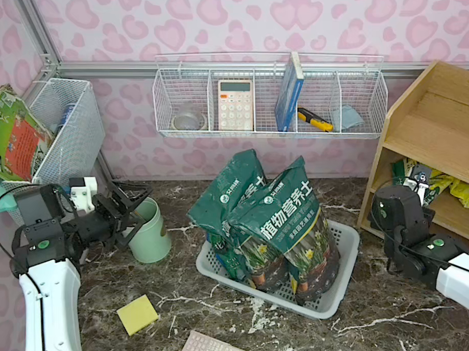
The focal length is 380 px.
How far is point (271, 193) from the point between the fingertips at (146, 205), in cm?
26.3
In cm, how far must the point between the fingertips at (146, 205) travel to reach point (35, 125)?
30.9
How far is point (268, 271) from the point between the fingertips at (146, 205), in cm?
31.2
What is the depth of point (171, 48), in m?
0.950
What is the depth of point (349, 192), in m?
1.195
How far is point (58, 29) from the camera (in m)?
0.903
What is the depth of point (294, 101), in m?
0.888
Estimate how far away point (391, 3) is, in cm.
87.8
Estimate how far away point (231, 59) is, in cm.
97.2
